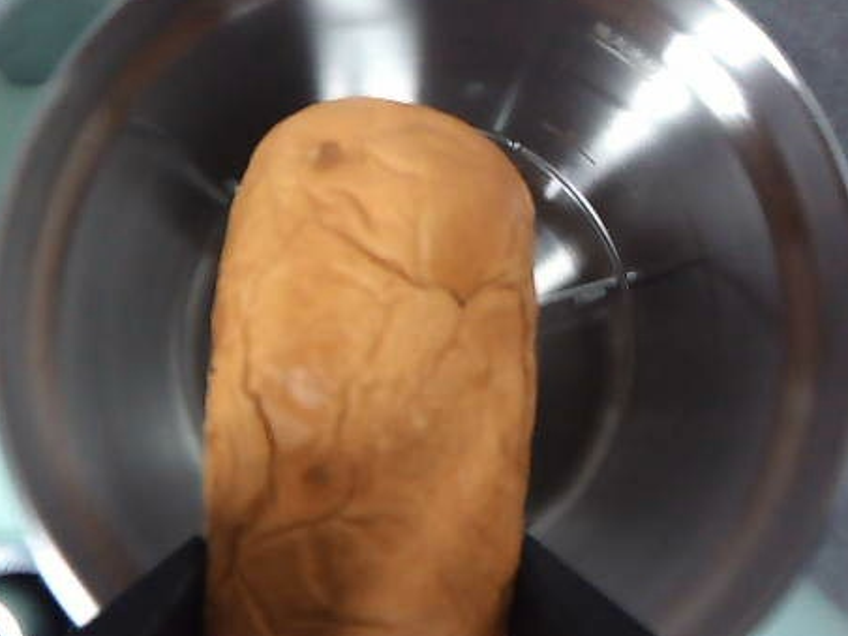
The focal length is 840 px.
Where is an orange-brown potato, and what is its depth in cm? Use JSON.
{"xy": [364, 400], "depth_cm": 10.3}
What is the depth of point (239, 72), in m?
0.170
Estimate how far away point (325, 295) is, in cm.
10.6
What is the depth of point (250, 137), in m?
0.182
